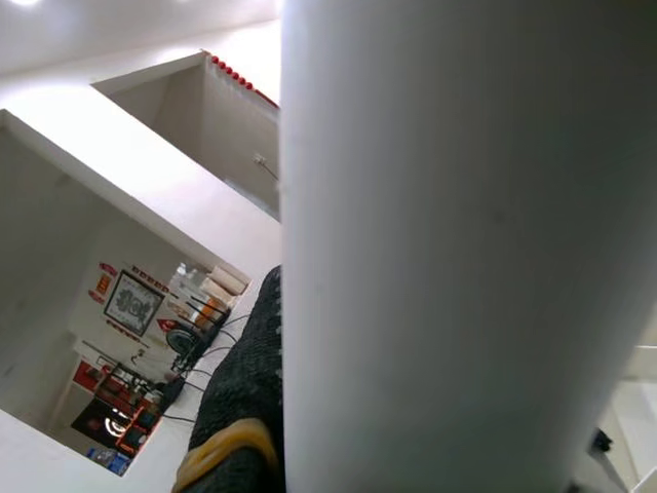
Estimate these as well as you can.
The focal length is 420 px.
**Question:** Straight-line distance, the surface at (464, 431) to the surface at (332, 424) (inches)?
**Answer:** 0.7 inches

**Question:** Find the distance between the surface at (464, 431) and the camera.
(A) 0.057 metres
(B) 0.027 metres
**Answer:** A

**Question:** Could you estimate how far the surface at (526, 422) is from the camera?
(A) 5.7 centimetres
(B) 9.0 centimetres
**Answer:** A

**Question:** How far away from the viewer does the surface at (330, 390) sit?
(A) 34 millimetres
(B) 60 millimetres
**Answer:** B

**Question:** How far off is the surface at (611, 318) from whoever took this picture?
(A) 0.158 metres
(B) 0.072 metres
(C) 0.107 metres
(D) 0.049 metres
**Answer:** D

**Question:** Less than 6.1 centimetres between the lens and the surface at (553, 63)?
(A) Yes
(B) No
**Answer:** A

